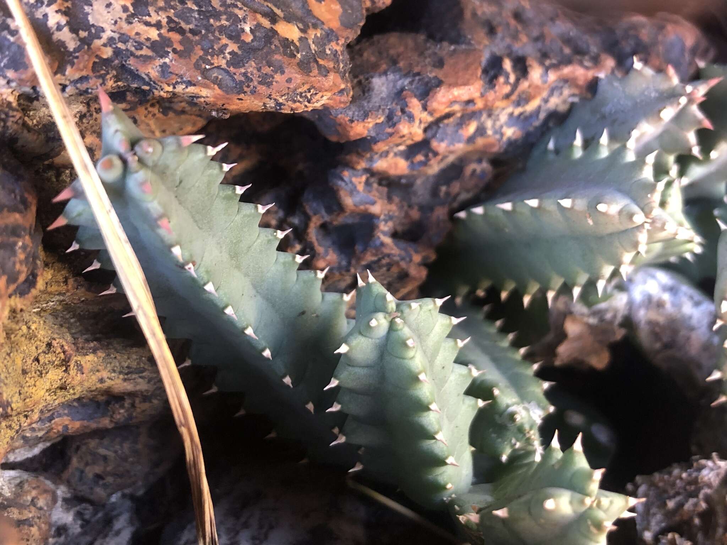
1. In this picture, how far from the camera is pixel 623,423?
12.1 centimetres.
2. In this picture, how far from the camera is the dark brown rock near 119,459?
10.5 centimetres.
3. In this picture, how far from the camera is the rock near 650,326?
11.9 centimetres.
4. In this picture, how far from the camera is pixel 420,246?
11.9 centimetres.
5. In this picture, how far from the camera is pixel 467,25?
10.9 centimetres.
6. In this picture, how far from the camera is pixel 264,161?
11.4 centimetres.
